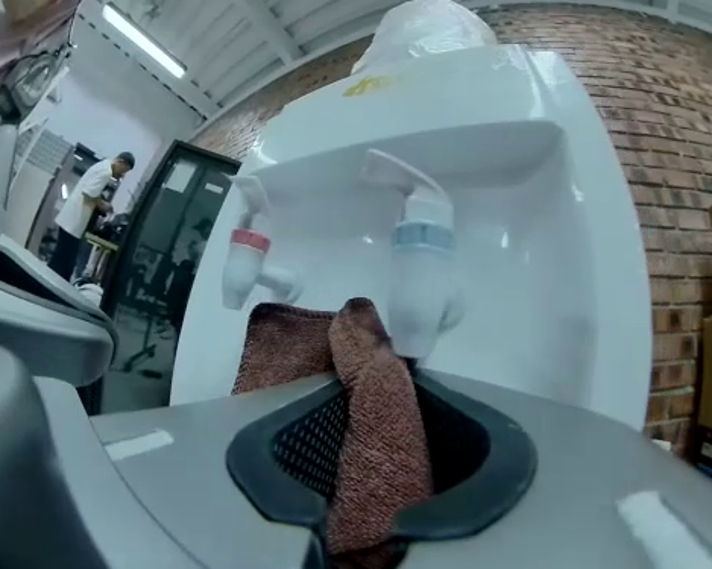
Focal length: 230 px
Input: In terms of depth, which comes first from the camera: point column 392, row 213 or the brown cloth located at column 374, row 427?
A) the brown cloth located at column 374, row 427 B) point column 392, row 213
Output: A)
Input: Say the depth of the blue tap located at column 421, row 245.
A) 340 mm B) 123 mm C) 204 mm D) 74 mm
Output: D)
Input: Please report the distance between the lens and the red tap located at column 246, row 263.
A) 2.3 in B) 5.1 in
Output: B)
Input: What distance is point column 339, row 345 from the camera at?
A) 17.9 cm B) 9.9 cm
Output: B)
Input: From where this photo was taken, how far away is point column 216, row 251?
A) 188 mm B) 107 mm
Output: A)
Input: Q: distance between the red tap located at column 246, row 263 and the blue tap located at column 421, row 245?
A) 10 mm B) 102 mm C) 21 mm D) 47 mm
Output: B)
